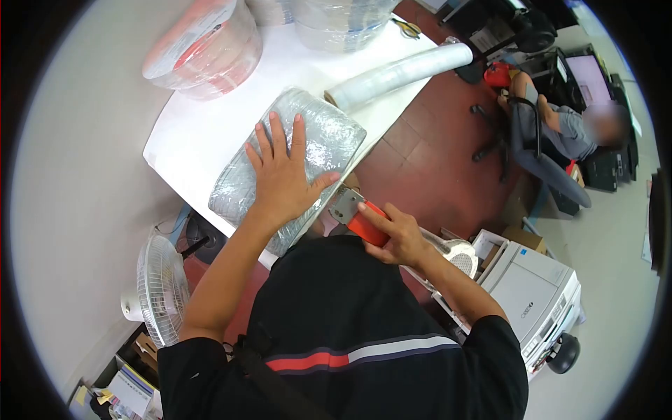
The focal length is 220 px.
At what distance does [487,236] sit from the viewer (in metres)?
1.350

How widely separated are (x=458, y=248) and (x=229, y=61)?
46.38 inches

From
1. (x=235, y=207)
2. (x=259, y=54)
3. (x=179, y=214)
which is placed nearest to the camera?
(x=235, y=207)

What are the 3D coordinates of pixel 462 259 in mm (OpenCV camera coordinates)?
(651, 205, 991)

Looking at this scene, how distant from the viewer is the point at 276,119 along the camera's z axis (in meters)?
0.308

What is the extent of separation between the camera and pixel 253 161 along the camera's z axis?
329mm

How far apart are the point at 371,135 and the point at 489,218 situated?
147.6 cm

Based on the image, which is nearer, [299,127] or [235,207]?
[299,127]

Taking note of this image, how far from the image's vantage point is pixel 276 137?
31.5 centimetres

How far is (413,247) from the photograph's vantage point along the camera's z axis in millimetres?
360

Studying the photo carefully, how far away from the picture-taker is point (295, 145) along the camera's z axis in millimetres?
318

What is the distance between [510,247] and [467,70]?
4.402ft

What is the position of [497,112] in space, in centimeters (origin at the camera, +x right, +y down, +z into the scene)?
(126.6, -86.8, 120.7)

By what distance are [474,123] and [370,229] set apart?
146.1 centimetres

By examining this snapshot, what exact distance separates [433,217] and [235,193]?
1328 millimetres

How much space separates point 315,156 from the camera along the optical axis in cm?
33.9

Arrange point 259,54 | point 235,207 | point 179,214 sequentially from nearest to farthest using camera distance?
point 235,207
point 259,54
point 179,214

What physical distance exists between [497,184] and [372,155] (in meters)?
1.071

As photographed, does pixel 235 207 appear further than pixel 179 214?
No

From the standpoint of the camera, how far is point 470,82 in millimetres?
1159

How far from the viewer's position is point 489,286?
102.6 centimetres

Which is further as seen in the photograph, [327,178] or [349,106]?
[349,106]

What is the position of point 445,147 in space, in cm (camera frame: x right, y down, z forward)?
(72.3, -49.8, 126.8)
